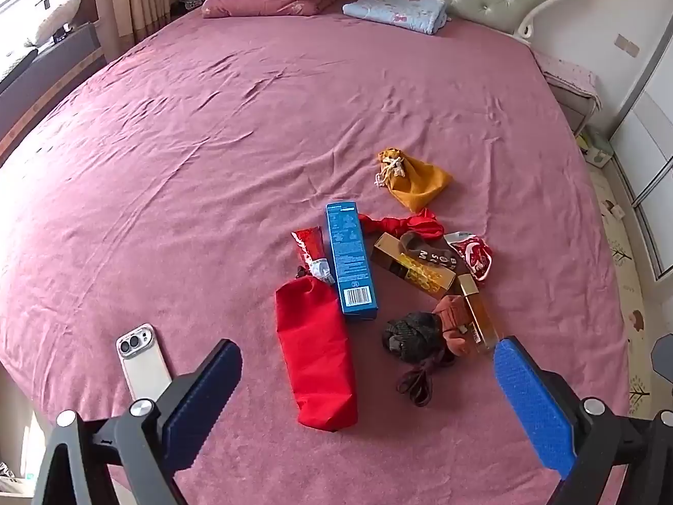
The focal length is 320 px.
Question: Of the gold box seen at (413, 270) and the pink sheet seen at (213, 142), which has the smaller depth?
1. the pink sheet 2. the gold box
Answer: 2

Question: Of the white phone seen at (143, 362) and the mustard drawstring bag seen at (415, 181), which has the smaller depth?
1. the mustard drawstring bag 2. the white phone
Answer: 2

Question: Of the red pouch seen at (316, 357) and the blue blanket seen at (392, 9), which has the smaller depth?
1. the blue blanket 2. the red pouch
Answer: 2

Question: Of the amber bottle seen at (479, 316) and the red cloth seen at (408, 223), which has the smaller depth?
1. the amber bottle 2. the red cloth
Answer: 1

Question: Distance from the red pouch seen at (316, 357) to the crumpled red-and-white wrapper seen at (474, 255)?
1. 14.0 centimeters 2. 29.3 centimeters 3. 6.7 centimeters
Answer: 2

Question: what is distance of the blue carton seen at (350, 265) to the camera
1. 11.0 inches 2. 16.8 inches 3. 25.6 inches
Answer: 2

